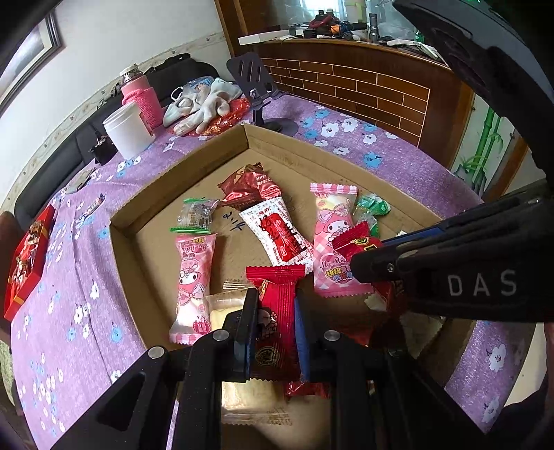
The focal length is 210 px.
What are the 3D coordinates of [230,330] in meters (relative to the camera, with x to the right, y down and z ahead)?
(-0.019, 0.039, 0.083)

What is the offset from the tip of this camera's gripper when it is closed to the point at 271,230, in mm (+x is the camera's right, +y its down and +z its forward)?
(-2, -41, 33)

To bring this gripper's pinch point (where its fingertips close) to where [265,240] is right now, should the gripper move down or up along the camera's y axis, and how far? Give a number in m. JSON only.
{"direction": "up", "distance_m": 0.033}

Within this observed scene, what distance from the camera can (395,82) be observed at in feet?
1.667

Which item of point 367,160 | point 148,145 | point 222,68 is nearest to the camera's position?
point 367,160

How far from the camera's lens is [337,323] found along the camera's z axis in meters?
0.126

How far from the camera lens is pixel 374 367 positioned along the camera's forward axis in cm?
6.1

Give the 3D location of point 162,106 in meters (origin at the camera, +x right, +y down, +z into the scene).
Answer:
(-0.736, -0.877, 1.067)

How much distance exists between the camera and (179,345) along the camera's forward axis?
138mm

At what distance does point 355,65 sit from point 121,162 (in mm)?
835

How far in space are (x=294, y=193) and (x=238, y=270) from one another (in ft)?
0.310

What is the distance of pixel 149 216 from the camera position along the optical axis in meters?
0.223

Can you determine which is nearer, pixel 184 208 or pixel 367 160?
pixel 184 208

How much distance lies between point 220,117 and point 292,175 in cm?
22.3

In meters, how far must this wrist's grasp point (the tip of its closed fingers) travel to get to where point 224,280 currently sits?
0.054

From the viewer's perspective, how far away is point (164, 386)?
0.172ft

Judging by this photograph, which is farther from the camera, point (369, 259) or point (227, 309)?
point (227, 309)

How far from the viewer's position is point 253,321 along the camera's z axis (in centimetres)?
8.8

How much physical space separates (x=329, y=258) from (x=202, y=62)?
1677 mm

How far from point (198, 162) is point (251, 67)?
0.149 m

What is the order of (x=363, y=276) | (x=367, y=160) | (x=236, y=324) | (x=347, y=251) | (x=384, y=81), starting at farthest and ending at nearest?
(x=384, y=81) → (x=367, y=160) → (x=347, y=251) → (x=363, y=276) → (x=236, y=324)

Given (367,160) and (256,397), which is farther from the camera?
(367,160)

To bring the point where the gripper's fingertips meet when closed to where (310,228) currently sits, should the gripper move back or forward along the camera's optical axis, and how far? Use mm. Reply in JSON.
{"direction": "forward", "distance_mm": 51}

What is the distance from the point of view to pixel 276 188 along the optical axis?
177 millimetres

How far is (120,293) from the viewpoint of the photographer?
17.7cm

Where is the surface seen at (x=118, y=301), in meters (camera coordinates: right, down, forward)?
(-0.160, 0.065, 0.169)

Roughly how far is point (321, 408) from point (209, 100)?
0.460 meters
